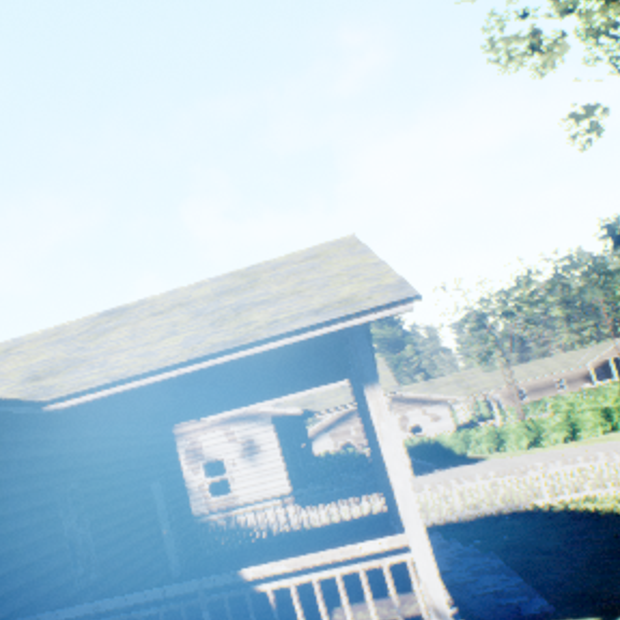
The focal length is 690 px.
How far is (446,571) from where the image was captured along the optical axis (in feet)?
33.9

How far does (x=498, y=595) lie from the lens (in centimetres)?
1074

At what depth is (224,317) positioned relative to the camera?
9.21 m

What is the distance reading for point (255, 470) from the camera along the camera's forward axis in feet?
84.9

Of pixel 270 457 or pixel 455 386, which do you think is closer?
pixel 270 457

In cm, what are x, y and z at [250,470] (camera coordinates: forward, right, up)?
(2588, -241, -617)

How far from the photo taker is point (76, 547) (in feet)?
57.3

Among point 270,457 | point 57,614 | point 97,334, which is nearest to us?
point 57,614

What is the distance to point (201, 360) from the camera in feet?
24.6

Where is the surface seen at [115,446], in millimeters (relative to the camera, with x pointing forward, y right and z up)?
(13178, -3946, -2769)

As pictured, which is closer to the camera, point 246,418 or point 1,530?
point 1,530

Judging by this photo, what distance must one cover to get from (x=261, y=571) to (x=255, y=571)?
0.07 m

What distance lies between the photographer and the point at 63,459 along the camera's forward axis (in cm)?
1055

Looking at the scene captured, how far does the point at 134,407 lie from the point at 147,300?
2.89 meters

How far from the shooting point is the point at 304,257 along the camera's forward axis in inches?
493

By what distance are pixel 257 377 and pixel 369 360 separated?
3.98 meters

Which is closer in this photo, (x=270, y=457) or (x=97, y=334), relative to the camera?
(x=97, y=334)

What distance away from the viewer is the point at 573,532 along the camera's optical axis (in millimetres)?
16231

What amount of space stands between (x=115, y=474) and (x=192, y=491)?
13709mm

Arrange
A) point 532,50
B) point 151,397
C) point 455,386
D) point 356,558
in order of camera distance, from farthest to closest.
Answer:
point 455,386, point 532,50, point 356,558, point 151,397

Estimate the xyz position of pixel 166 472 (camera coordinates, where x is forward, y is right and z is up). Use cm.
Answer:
(1633, -358, -403)

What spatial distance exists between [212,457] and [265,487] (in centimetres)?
234

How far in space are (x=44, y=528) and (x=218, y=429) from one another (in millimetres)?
17053
